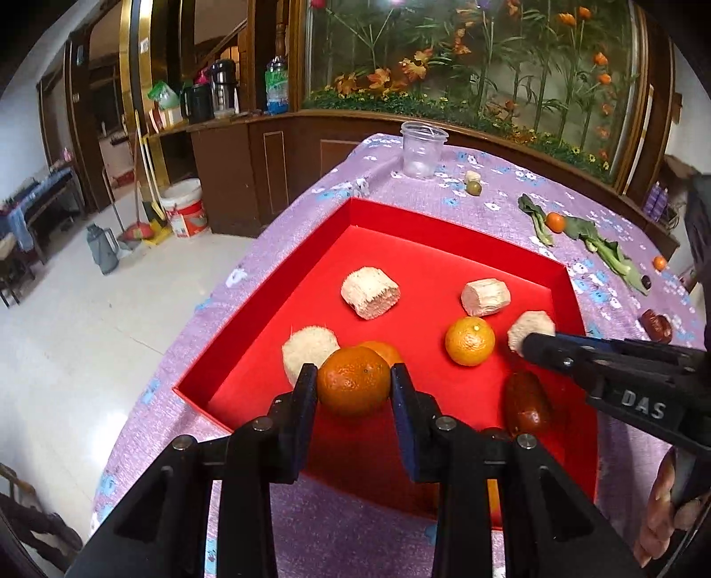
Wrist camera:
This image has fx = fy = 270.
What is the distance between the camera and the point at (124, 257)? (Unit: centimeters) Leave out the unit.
141.7
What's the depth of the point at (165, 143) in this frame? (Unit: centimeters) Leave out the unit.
128.4
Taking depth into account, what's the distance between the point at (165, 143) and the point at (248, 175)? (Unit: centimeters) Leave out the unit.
82.9
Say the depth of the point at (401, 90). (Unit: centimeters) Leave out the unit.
99.2
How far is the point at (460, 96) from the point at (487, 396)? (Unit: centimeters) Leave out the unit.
136.5
